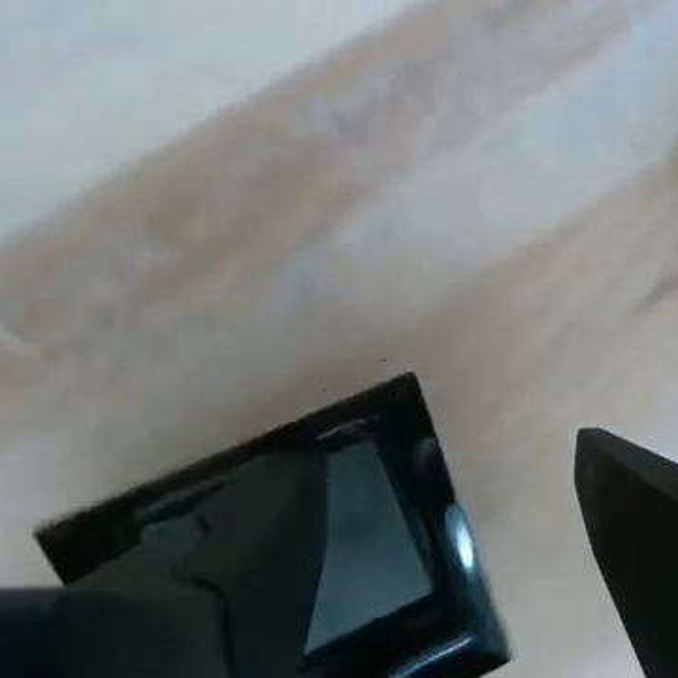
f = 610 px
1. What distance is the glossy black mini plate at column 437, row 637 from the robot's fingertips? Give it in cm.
~3.8 cm
